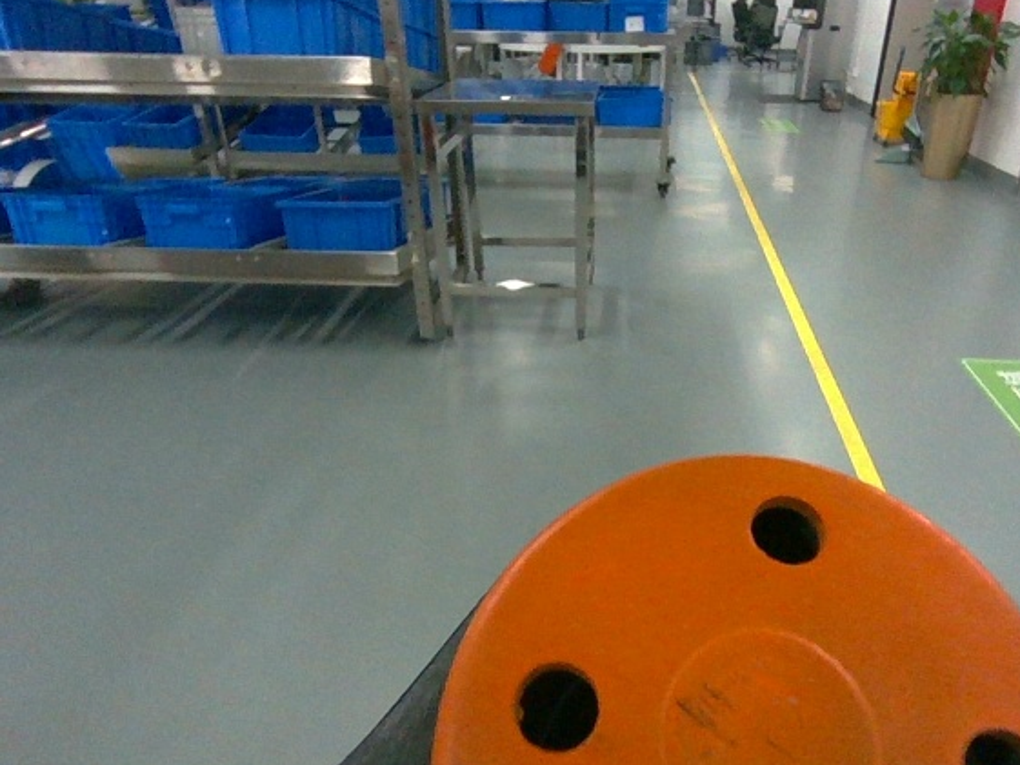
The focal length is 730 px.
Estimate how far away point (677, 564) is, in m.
0.085
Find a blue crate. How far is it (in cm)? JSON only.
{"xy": [62, 217], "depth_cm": 233.2}
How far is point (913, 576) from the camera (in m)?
0.083
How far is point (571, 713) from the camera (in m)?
0.081
